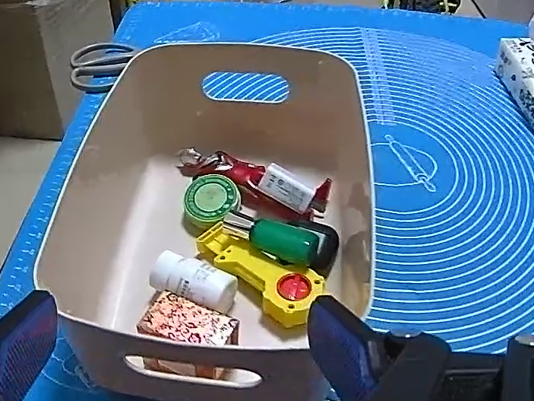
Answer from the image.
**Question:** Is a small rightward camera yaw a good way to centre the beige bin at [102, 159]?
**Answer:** No.

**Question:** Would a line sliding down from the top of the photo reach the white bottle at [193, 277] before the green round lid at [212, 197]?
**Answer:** No.

